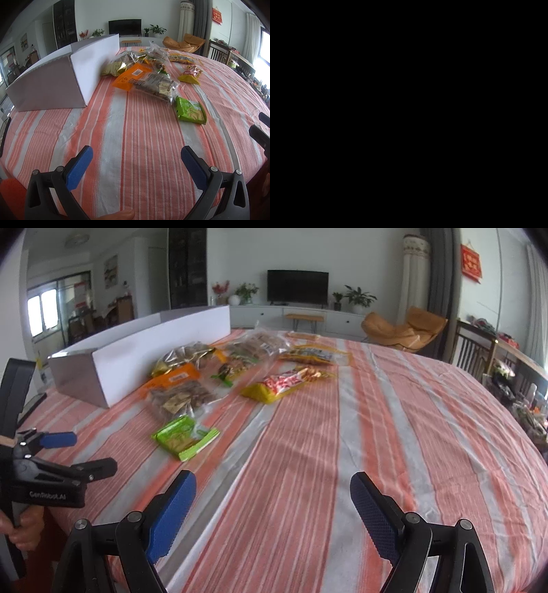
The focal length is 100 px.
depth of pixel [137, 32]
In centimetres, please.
about 209.0 centimeters

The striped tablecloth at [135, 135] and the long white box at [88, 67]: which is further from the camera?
the long white box

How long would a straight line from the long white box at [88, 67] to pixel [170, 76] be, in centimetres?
about 20.5 centimeters

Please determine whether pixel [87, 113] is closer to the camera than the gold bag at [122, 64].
yes

